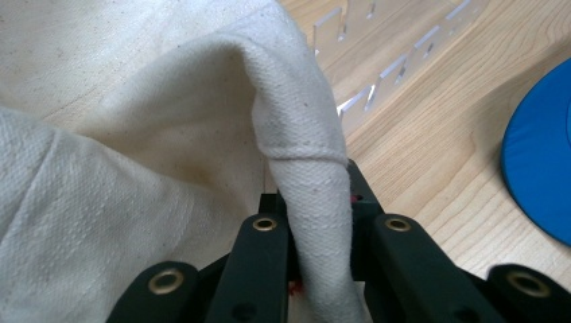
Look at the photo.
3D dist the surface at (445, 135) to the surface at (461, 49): 4.1 inches
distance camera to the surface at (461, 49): 11.5 inches
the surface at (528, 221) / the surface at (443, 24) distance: 6.6 inches
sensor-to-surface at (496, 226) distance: 8.9 inches
